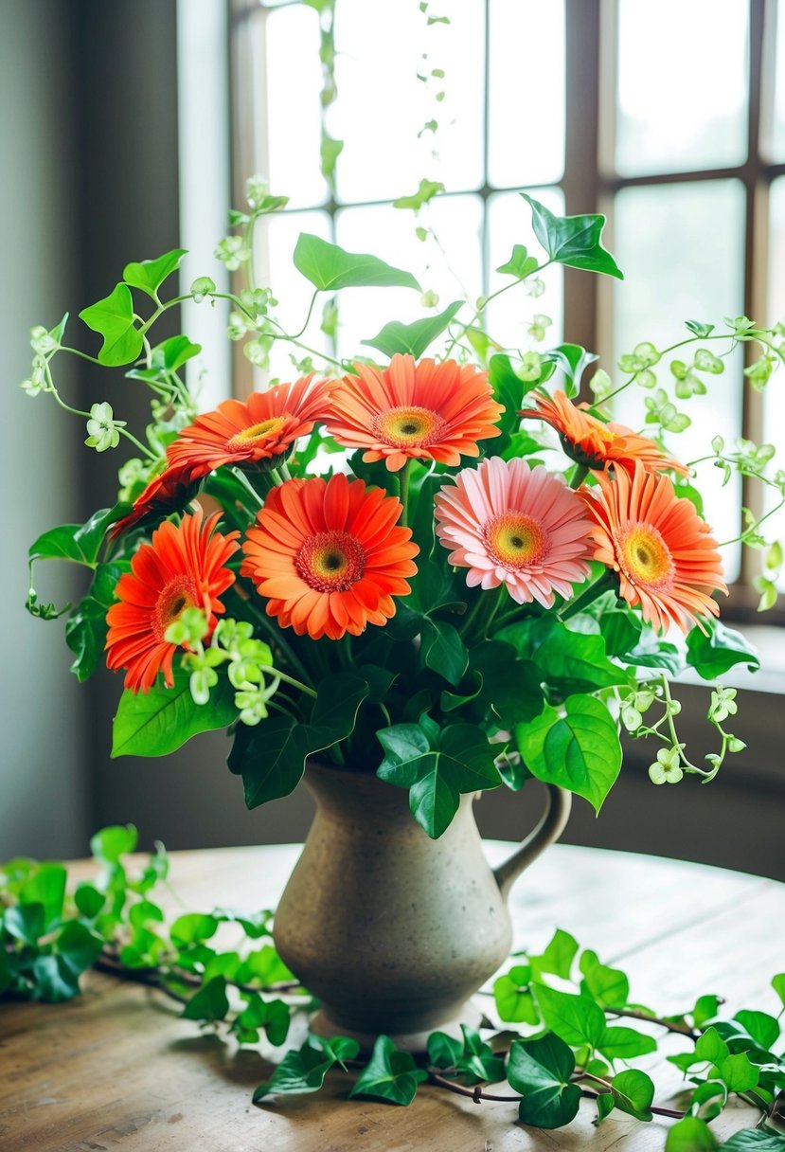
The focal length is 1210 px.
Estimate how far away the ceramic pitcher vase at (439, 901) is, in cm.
75.5
